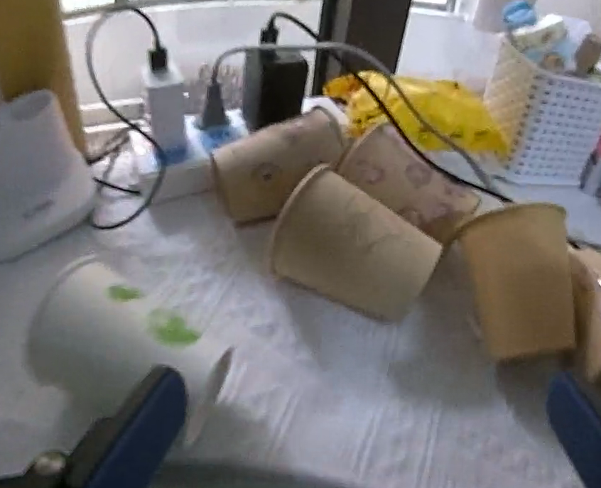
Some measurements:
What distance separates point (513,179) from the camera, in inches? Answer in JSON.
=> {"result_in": 14.2}
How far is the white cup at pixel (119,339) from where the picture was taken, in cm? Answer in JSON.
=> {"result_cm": 17.1}
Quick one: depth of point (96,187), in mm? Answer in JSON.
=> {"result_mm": 311}
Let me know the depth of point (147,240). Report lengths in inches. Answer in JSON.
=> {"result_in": 11.5}
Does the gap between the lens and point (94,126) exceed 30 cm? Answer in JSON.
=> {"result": true}
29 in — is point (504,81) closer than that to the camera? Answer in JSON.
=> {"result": true}
